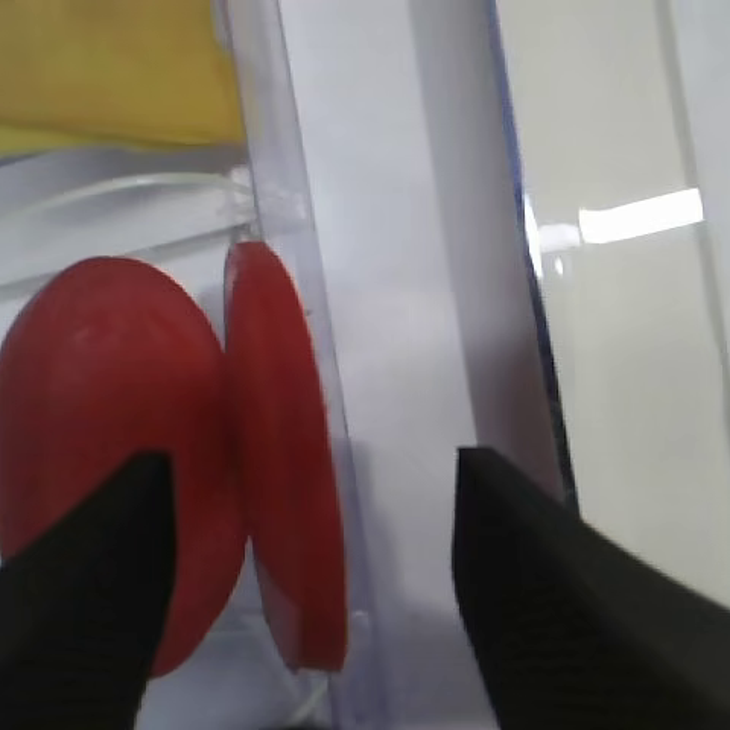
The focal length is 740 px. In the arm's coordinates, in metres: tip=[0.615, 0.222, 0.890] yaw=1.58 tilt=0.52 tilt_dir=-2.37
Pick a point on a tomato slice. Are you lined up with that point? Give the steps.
Tomato slice: pixel (288, 487)
Going straight down, the gripper lands at: (316, 502)
Gap right in the picture ~ -0.004 m
Gap up in the picture ~ 0.003 m
Picture right, in the arm's axes = (cos(yaw), sin(yaw)) = (cos(1.58), sin(1.58)) = (-0.009, 1.000)
Picture up, in the arm's axes = (-sin(yaw), cos(yaw)) = (-1.000, -0.009)
Move = gap right * picture right + gap up * picture up = -0.004 * (-0.009, 1.000) + 0.003 * (-1.000, -0.009) = (-0.003, -0.004) m
Target = tip + move = (0.615, 0.222) + (-0.003, -0.004) = (0.612, 0.218) m
Distance to move = sqrt((-0.003)**2 + (-0.004)**2) = 0.005 m
Lined up (within 0.02 m)? 0.005 < 0.02, so yes
